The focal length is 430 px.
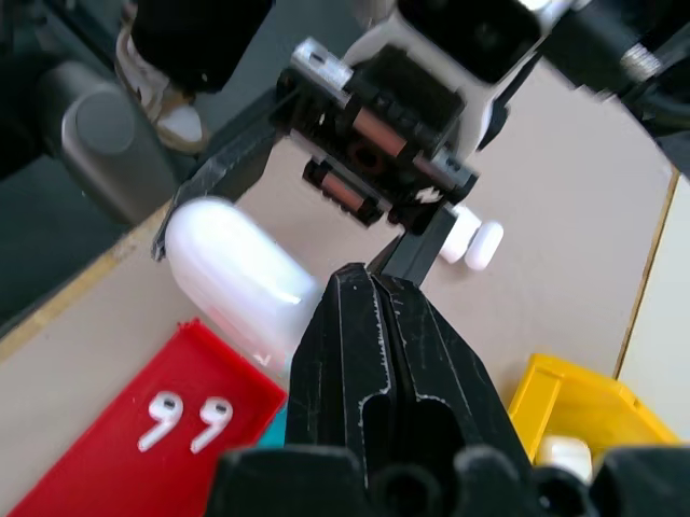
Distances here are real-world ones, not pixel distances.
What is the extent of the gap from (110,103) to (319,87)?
12.33 inches

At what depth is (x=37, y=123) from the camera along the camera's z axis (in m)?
0.351

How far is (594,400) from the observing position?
0.307 m

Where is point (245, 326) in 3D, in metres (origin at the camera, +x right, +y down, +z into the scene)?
(-0.021, 0.016, 0.093)

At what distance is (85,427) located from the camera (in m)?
0.227

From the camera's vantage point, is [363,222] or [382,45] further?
[363,222]

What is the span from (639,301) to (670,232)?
0.138 meters

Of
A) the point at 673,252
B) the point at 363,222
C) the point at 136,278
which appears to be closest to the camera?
the point at 363,222

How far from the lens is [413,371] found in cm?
6.1

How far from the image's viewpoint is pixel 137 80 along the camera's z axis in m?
0.820

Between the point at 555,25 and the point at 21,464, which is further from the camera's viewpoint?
the point at 21,464

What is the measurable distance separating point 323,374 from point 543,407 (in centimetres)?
29.7

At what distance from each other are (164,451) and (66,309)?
3.85 inches

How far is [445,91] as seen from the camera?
134 mm

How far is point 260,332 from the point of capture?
3.60 inches

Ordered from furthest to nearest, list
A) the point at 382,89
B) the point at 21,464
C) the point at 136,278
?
1. the point at 136,278
2. the point at 21,464
3. the point at 382,89

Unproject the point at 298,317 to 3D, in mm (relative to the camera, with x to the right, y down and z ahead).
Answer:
(-9, 13, 90)

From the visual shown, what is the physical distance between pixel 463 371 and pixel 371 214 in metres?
0.105

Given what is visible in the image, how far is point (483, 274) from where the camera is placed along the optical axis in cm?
37.4

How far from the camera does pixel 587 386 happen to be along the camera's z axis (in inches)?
11.92

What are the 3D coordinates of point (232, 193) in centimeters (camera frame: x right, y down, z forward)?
(-3.1, -1.8, 12.4)

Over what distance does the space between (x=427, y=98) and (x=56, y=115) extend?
338mm

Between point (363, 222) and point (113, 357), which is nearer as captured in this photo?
point (363, 222)
